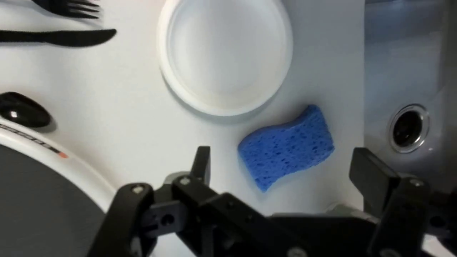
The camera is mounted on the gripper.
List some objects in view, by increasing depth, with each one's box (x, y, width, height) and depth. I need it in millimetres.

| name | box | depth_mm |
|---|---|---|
| black plastic knife | [0, 29, 116, 18] | 254 |
| white plate | [157, 0, 136, 116] | 296 |
| blue sponge | [238, 105, 97, 87] | 320 |
| metal sink | [365, 0, 92, 192] | 577 |

